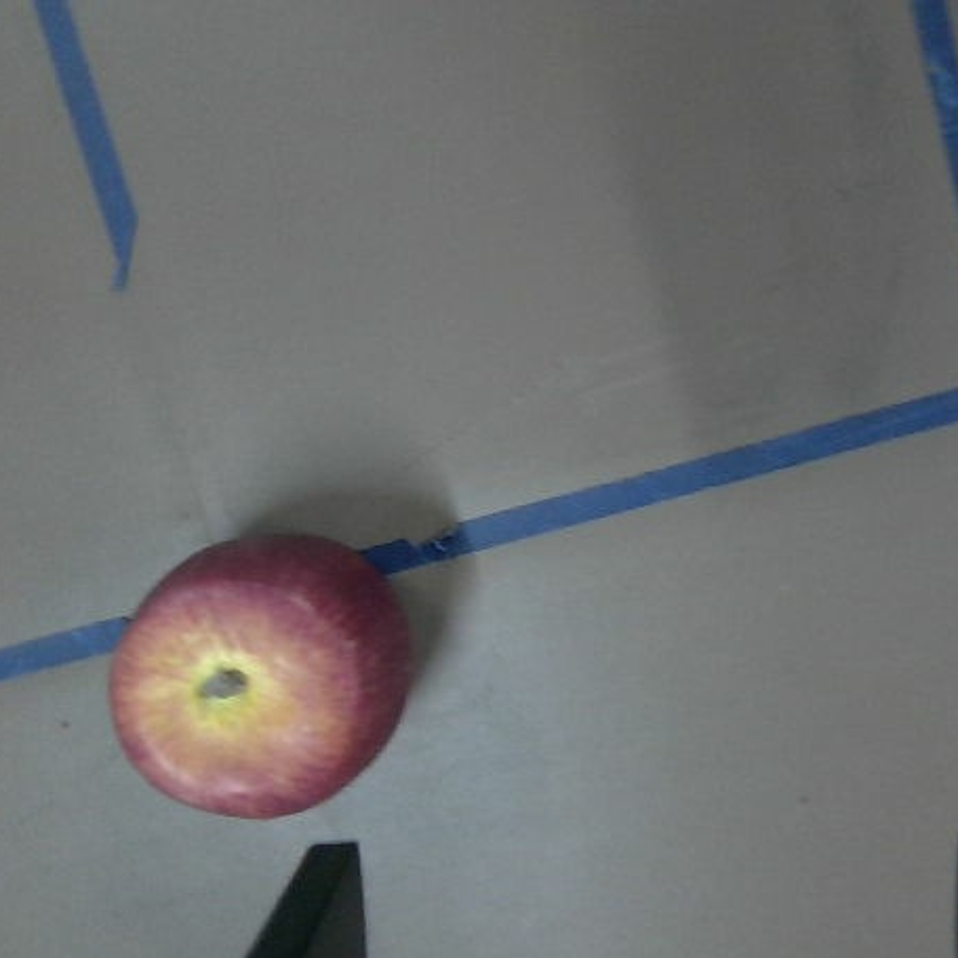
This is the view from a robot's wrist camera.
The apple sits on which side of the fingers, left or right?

left

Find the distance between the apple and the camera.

9.6 inches

